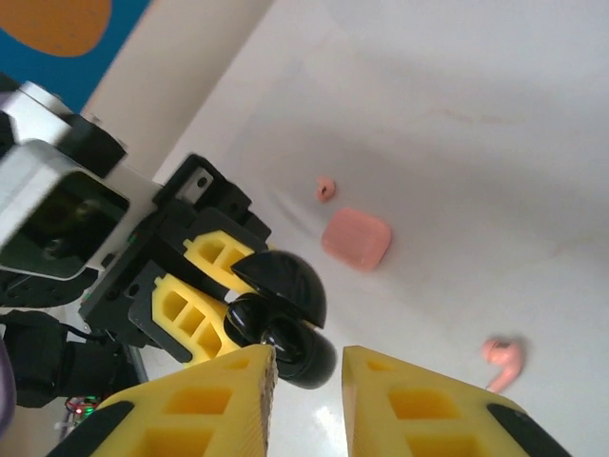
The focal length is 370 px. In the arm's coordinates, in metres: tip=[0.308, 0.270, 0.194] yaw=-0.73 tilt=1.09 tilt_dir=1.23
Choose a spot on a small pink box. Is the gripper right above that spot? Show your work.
Small pink box: pixel (356, 238)
Where the gripper would land: (484, 401)
Error right in the image ≈ -0.068 m
Error up in the image ≈ 0.121 m
Image right, in the arm's axes = (cos(yaw), sin(yaw)) = (cos(-0.73), sin(-0.73)) = (0.745, -0.667)
Image up, in the arm's axes = (-sin(yaw), cos(yaw)) = (0.667, 0.745)
Move = error right × image right + error up × image up = -0.068 × (0.745, -0.667) + 0.121 × (0.667, 0.745) = (0.030, 0.136) m
Goal = tip + move = (0.308, 0.270) + (0.030, 0.136) = (0.338, 0.406) m
Length of the move = √(0.030² + 0.136²) = 0.139 m
Lined up (within 0.02 m)? 0.139 ≥ 0.02, so no
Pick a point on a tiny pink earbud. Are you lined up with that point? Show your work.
Tiny pink earbud: pixel (326, 188)
Where the gripper would land: (484, 401)
Error right in the image ≈ -0.101 m
Error up in the image ≈ 0.188 m
Image right, in the arm's axes = (cos(yaw), sin(yaw)) = (cos(-0.73), sin(-0.73)) = (0.745, -0.667)
Image up, in the arm's axes = (-sin(yaw), cos(yaw)) = (0.667, 0.745)
Move = error right × image right + error up × image up = -0.101 × (0.745, -0.667) + 0.188 × (0.667, 0.745) = (0.050, 0.207) m
Goal = tip + move = (0.308, 0.270) + (0.050, 0.207) = (0.358, 0.477) m
Length of the move = √(0.050² + 0.207²) = 0.213 m
Lined up (within 0.02 m)? 0.213 ≥ 0.02, so no
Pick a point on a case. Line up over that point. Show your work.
Case: pixel (285, 333)
Where the gripper would land: (484, 401)
Error right in the image ≈ -0.025 m
Error up in the image ≈ 0.015 m
Image right, in the arm's axes = (cos(yaw), sin(yaw)) = (cos(-0.73), sin(-0.73)) = (0.745, -0.667)
Image up, in the arm's axes = (-sin(yaw), cos(yaw)) = (0.667, 0.745)
Move = error right × image right + error up × image up = -0.025 × (0.745, -0.667) + 0.015 × (0.667, 0.745) = (-0.009, 0.028) m
Goal = tip + move = (0.308, 0.270) + (-0.009, 0.028) = (0.299, 0.298) m
Length of the move = √((-0.009)² + 0.028²) = 0.029 m
Lined up before moving (within 0.02 m)? 0.029 ≥ 0.02, so no
